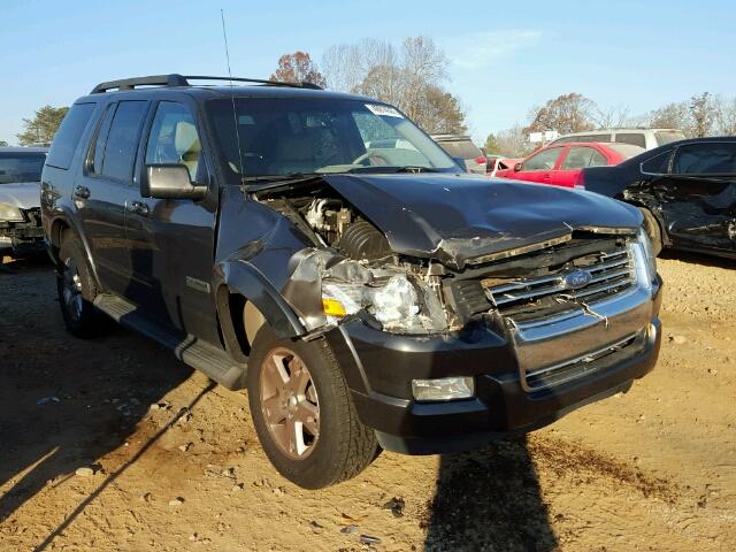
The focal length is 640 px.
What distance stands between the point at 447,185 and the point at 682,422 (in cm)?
203

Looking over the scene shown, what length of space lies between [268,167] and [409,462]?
183cm

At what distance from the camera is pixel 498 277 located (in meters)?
2.78

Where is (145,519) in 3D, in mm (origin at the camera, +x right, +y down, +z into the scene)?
(-1018, 1113, 2936)

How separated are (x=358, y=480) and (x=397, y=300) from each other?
3.61 feet

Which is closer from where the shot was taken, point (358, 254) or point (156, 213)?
point (358, 254)

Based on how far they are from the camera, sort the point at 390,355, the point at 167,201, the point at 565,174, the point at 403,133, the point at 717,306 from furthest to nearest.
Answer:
the point at 565,174 > the point at 717,306 > the point at 403,133 > the point at 167,201 > the point at 390,355

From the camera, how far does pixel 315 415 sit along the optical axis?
2973mm

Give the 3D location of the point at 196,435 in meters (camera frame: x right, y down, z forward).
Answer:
(-1.00, 0.93, 3.75)

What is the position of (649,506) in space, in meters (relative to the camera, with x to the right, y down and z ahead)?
(1.29, 1.06, 2.94)

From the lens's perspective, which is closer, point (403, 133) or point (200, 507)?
point (200, 507)

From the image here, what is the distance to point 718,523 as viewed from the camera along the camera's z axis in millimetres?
2797

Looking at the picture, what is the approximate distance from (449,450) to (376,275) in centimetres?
79

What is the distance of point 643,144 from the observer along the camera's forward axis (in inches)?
580

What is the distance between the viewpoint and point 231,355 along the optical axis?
141 inches

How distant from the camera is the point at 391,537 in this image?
2754 mm

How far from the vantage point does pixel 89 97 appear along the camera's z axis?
5.43 meters

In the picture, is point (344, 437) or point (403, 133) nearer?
point (344, 437)

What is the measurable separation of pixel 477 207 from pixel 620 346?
101 cm

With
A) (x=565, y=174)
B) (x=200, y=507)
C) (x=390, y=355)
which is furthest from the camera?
(x=565, y=174)

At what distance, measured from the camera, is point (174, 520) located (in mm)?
2926

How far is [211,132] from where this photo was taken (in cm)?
371

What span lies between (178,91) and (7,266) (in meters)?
6.47
